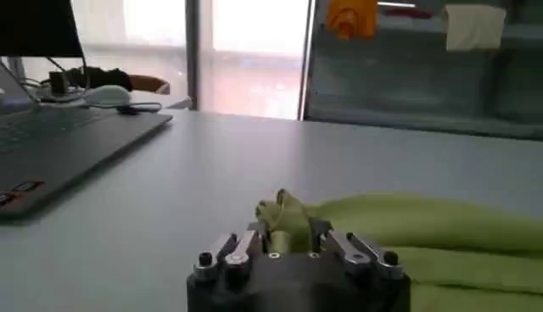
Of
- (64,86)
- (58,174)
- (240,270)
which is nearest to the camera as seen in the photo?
(240,270)

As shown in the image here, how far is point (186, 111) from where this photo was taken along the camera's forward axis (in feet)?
2.132

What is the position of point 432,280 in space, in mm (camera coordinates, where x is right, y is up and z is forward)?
(106, -80, 184)

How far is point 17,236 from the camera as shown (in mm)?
201

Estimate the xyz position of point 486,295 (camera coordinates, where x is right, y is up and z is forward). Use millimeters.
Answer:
(134, -85, 174)

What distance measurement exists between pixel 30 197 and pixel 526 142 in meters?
0.835

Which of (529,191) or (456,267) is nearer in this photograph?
(456,267)

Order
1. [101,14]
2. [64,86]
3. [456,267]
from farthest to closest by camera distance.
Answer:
[101,14] → [64,86] → [456,267]

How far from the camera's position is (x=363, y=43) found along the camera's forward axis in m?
1.404

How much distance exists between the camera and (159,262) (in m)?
0.187

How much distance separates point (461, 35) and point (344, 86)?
559 millimetres

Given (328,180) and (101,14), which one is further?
(101,14)

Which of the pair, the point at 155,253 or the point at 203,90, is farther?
the point at 203,90

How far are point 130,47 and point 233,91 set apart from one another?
720mm

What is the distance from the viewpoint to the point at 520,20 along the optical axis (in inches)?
50.00

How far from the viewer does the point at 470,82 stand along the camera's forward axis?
1.427 meters

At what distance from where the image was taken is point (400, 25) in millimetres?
1057

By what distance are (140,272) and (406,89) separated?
1.572 meters

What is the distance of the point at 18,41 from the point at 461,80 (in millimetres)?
1772

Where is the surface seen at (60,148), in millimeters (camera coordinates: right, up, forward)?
(-254, 13, 332)

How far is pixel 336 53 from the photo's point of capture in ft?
4.701

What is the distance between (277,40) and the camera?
5.379 feet

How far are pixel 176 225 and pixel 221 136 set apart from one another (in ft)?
0.879
